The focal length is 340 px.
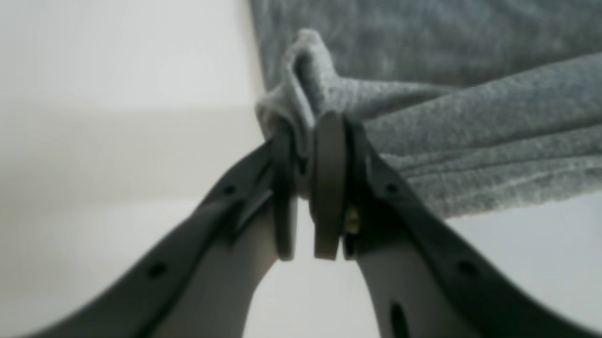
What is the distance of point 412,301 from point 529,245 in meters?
0.18

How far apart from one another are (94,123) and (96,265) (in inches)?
3.74

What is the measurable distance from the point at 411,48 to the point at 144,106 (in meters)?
0.17

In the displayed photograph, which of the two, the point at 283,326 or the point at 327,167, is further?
the point at 283,326

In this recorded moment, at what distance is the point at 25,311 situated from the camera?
24.8cm

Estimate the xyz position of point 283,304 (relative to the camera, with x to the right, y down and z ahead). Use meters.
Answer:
(-0.011, 0.088, 0.225)

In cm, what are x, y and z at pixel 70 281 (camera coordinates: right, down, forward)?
(-15.5, 7.6, 24.1)

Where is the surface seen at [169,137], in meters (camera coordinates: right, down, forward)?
(-0.083, -0.020, 0.220)

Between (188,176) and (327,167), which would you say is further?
(188,176)

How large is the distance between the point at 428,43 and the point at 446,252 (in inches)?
5.87

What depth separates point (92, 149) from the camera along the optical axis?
22.8 cm

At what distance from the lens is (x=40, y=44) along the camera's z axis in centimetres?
22.4

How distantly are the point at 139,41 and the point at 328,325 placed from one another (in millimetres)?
217

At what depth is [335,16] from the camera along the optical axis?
7.29 inches

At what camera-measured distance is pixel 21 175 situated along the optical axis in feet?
0.78

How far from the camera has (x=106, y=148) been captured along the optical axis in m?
0.23

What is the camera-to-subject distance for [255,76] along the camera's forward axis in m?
0.21

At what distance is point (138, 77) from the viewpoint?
0.716 ft

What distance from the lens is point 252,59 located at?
0.682 ft

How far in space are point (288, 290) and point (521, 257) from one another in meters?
0.15
